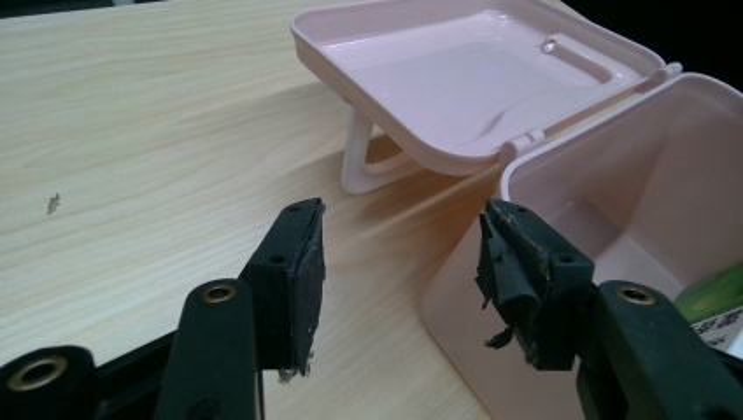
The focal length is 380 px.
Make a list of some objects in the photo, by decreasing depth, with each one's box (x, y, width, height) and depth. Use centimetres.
pink plastic box: [291, 0, 452, 418]; 28.3 cm
green package: [675, 262, 68, 62]; 22.9 cm

